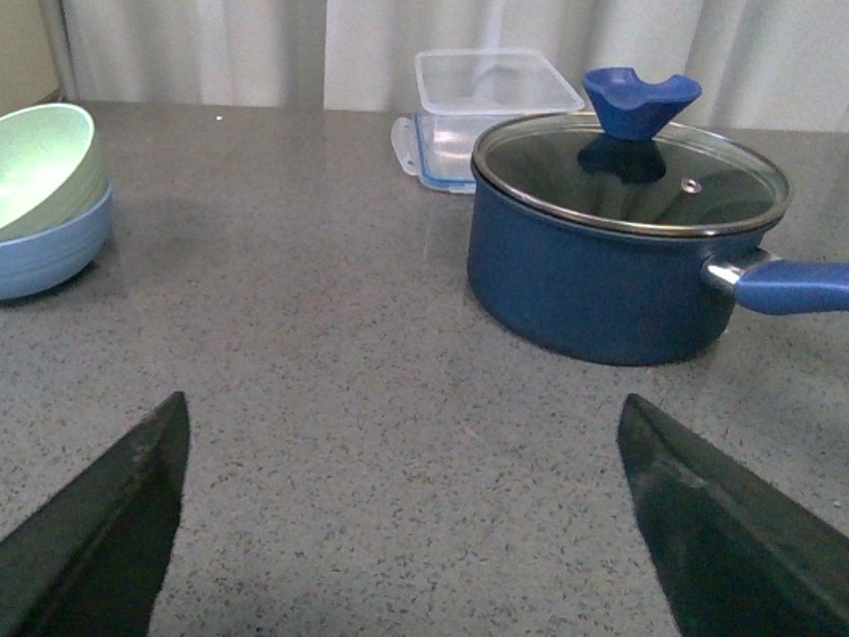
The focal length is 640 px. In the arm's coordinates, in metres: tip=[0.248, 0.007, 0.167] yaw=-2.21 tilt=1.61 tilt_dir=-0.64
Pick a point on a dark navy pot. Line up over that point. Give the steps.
Dark navy pot: at (618, 249)
Going straight down, the gripper lands: below the image
Offset right in the image ~ 0.122 m
Offset up in the image ~ 0.195 m
Image right, in the arm's axes = (cos(yaw), sin(yaw)) = (cos(-2.21), sin(-2.21)) = (-0.597, -0.803)
Image up, in the arm's axes = (-sin(yaw), cos(yaw)) = (0.803, -0.597)
Move = offset right * image right + offset up * image up = 0.122 * (-0.597, -0.803) + 0.195 * (0.803, -0.597) = (0.084, -0.214) m
Goal = tip + move = (0.248, 0.007) + (0.084, -0.214) = (0.332, -0.207) m
Length of the move = sqrt(0.084**2 + (-0.214)**2) = 0.230 m
Lined up already (within 0.02 m)? 0.230 >= 0.02, so no
